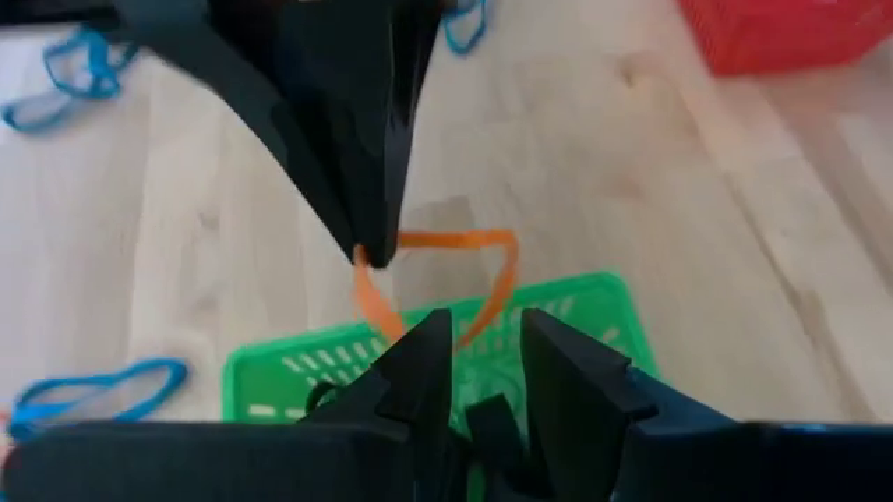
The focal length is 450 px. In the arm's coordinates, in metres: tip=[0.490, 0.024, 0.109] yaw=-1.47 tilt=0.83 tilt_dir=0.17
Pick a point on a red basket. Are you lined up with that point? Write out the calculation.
Red basket: at (761, 35)
Spot straight below the gripper: (491, 397)
Error right in the image ≈ 0.153 m
Error up in the image ≈ 0.183 m
Image right, in the arm's axes = (cos(yaw), sin(yaw)) = (cos(-1.47), sin(-1.47)) = (0.101, -0.995)
Image up, in the arm's axes = (-sin(yaw), cos(yaw)) = (0.995, 0.101)
Move = error right · image right + error up · image up = 0.153 · (0.101, -0.995) + 0.183 · (0.995, 0.101) = (0.198, -0.134) m
New position = tip + move = (0.490, 0.024) + (0.198, -0.134) = (0.688, -0.110) m
Length of the move = √(0.198² + (-0.134)²) = 0.239 m
Lined up (within 0.02 m)? 0.239 ≥ 0.02, so no
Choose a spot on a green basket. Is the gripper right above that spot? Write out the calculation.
Green basket: at (274, 370)
Spot straight below the gripper: (491, 397)
Error right in the image ≈ -0.085 m
Error up in the image ≈ 0.008 m
Image right, in the arm's axes = (cos(yaw), sin(yaw)) = (cos(-1.47), sin(-1.47)) = (0.101, -0.995)
Image up, in the arm's axes = (-sin(yaw), cos(yaw)) = (0.995, 0.101)
Move = error right · image right + error up · image up = -0.085 · (0.101, -0.995) + 0.008 · (0.995, 0.101) = (-0.001, 0.085) m
New position = tip + move = (0.490, 0.024) + (-0.001, 0.085) = (0.489, 0.109) m
Length of the move = √((-0.001)² + 0.085²) = 0.085 m
Lined up (within 0.02 m)? 0.085 ≥ 0.02, so no
